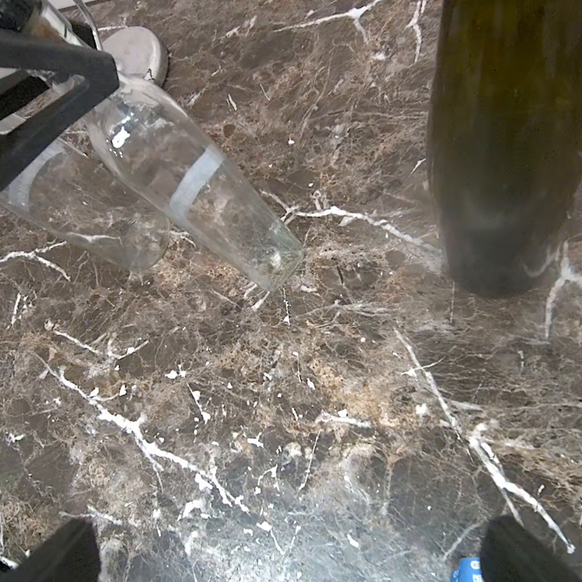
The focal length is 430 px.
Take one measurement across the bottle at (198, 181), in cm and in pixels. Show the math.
Actual span ≈ 5.1 cm
Endpoints: (166, 214), (224, 156)
Span in pixels = √((224 - 166)² + (214 - 156)²) = 82 px
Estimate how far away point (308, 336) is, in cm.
37.5
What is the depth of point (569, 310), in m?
0.301
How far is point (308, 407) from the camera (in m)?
0.358
